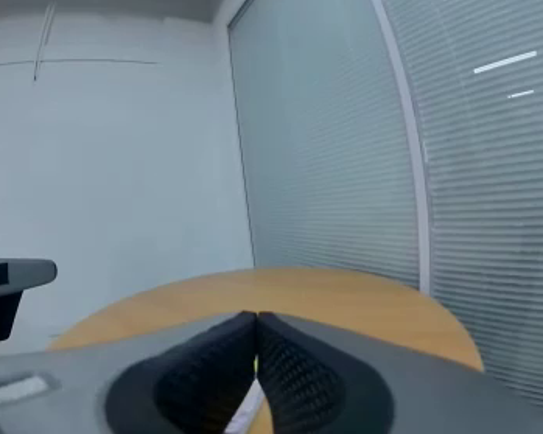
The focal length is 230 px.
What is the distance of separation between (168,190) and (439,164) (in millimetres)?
1500

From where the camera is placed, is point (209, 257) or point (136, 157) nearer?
point (136, 157)

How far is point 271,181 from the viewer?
1.32 metres

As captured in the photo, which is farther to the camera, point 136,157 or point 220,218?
point 220,218

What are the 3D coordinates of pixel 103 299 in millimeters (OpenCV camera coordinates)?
(-1064, 551, 1275)

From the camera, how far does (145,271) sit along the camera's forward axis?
1.42 meters

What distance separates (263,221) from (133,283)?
94.7cm

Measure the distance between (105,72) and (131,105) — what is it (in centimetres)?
33.7

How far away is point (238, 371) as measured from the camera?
9.7cm

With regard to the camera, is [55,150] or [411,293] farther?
[55,150]

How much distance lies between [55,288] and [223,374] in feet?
5.64

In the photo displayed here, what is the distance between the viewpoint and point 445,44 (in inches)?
19.60

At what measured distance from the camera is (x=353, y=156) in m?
0.86

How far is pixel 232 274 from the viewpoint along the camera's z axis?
3.292ft

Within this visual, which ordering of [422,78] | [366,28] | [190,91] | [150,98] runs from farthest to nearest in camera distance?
1. [190,91]
2. [150,98]
3. [366,28]
4. [422,78]

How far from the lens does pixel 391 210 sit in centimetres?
76.9

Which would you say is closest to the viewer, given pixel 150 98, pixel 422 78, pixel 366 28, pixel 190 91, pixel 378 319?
pixel 378 319

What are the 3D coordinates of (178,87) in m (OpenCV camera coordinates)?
(-0.709, -0.980, 1.551)

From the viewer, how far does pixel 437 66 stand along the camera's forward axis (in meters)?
0.54

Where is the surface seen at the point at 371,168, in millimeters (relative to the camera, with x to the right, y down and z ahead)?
(363, -171, 810)

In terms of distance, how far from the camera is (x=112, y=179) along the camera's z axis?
131.8cm

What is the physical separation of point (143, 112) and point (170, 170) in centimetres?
46.4

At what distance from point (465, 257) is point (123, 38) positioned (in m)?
2.38
